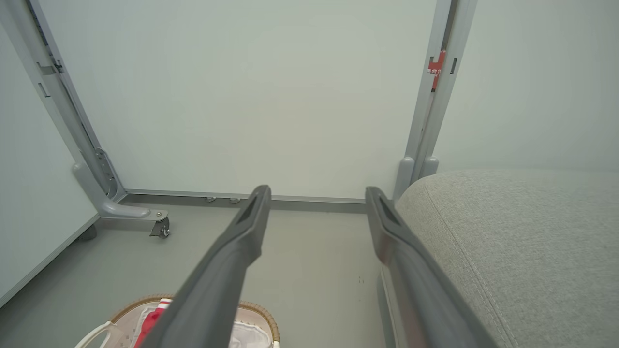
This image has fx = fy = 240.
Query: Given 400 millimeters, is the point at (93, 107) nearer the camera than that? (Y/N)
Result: N
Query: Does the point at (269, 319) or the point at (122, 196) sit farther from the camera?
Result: the point at (122, 196)
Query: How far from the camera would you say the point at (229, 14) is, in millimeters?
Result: 561 millimeters
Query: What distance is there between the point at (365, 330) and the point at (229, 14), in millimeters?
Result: 817 millimeters
